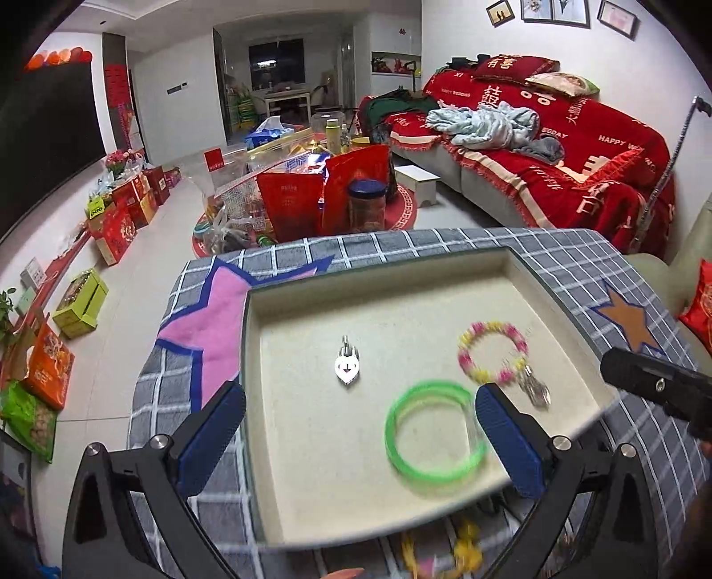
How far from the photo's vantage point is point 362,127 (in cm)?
227.5

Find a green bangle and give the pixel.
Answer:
(434, 440)

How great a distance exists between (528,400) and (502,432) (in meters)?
0.144

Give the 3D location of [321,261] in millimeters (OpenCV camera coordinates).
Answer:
(-45, -52, 322)

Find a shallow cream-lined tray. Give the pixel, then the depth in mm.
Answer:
(249, 337), 215 mm

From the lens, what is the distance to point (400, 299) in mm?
270

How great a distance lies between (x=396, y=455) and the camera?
157 mm

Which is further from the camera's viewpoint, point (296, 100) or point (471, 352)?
point (296, 100)

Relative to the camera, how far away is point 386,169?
68.1 centimetres

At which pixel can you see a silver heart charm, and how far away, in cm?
(533,389), 18.7 cm

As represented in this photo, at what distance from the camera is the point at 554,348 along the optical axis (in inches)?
8.69

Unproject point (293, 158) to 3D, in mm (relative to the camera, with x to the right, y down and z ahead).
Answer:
(-211, -465, 770)

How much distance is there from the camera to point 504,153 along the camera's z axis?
1078 millimetres

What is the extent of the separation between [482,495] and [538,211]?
1.118 meters

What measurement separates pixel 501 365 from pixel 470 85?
2.514 metres

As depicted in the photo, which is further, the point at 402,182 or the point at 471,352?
the point at 402,182

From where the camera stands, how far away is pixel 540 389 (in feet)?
0.609

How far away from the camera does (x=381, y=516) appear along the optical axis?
0.136 m

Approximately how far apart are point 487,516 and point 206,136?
16.012ft

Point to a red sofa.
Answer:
[586, 137]

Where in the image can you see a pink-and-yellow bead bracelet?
(491, 351)

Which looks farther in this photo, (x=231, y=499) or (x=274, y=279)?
(x=274, y=279)

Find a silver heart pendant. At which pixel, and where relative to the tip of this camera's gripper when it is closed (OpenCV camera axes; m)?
(347, 364), offset (-0.009, 0.013, 0.087)
